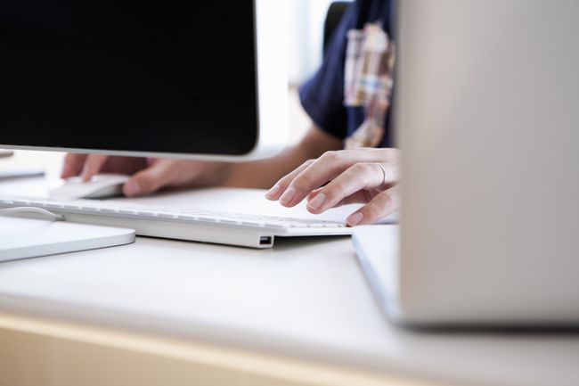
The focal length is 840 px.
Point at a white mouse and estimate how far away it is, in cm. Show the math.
Pixel: (90, 187)
Endpoints: (48, 193), (128, 178)
Apparent span = √((128 − 48)² + (193 − 178)²) = 81 px
True span ≈ 9.5 cm
Depth = focal length × true span / apparent span = 840 × 9.5 / 81 = 98.5 cm
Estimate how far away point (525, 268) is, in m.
0.533
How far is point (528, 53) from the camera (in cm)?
53.0
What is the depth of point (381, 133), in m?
1.440
